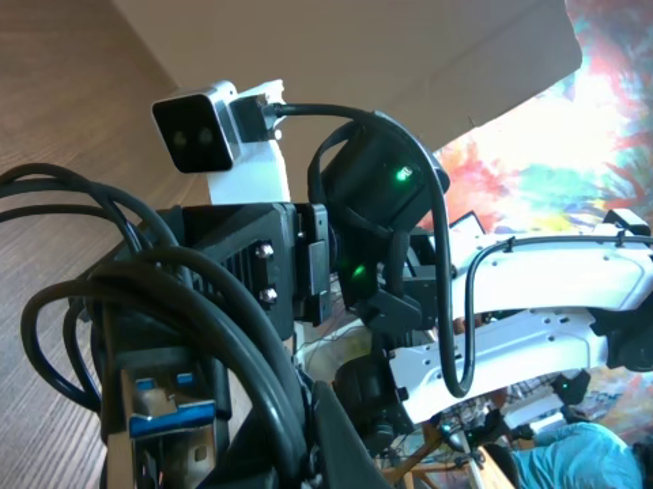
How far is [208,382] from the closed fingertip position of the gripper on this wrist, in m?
0.02

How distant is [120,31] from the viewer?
697 millimetres

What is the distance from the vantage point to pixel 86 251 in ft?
1.28

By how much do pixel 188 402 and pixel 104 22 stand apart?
0.74m

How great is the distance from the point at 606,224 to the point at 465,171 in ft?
7.24

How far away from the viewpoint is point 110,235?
430 millimetres

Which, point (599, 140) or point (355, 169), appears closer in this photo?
point (355, 169)

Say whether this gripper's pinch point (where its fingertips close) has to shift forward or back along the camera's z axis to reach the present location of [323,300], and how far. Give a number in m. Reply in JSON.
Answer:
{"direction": "forward", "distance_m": 0.131}

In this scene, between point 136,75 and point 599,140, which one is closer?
point 136,75

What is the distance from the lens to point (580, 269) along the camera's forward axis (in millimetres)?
361

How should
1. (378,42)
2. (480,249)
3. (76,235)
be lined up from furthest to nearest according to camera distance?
(378,42), (76,235), (480,249)

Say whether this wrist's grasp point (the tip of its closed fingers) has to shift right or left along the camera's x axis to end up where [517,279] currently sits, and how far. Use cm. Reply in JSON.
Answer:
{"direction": "right", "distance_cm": 15.8}

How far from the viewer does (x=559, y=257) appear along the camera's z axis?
0.36 m

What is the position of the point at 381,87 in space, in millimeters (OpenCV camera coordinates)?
(101, -290, 823)

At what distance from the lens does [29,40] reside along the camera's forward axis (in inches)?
18.41

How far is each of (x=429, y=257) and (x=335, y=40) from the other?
0.57 metres

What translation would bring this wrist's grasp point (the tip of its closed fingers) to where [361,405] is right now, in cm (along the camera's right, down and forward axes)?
(4.0, 12.6, 34.4)

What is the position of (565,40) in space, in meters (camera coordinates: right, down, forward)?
(0.424, -0.364, 0.805)

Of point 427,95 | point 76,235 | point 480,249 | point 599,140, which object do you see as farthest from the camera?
point 599,140

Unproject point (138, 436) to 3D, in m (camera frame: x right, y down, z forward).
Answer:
(-0.041, 0.042, 0.094)

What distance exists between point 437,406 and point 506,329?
102 mm

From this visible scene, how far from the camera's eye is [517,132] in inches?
95.42

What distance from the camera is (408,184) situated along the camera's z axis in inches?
10.76

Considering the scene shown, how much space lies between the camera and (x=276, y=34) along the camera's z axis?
0.77 m

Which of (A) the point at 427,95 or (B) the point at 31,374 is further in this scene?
(A) the point at 427,95

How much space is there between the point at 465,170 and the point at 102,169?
7.555 ft

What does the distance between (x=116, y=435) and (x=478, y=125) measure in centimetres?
89.2
